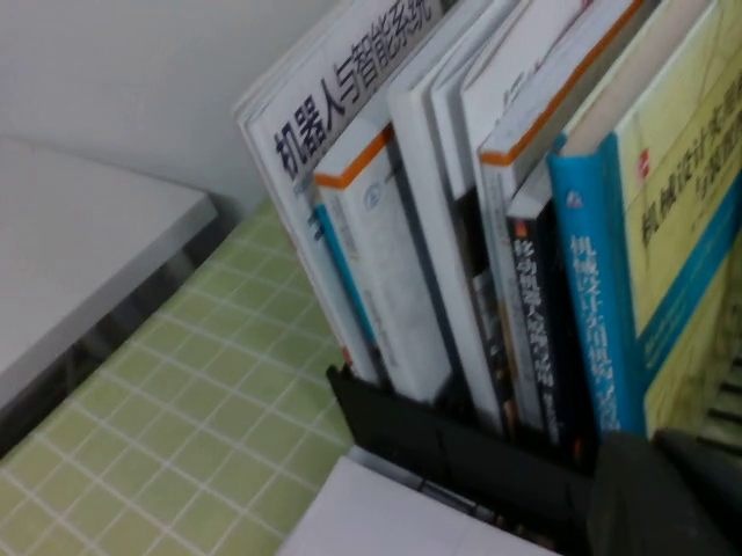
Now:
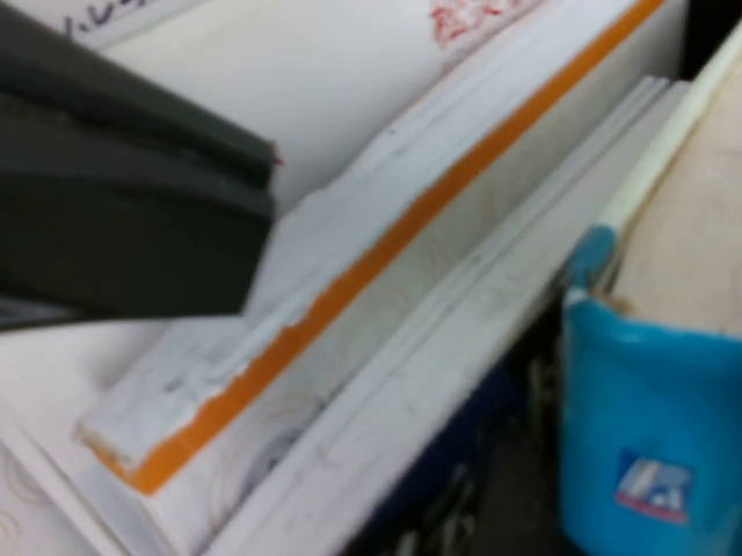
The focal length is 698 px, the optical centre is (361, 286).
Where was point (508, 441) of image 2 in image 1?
on the gripper
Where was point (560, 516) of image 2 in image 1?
on the gripper
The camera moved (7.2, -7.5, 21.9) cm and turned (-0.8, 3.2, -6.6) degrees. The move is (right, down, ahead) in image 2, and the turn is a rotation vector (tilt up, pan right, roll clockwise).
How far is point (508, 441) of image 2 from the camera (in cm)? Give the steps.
Match in image 1: it moves with the camera, so can't triangulate
Depth by eye ≈ 10.5 cm
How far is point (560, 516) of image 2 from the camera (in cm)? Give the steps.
Match in image 1: it moves with the camera, so can't triangulate
Depth by eye ≈ 8.5 cm
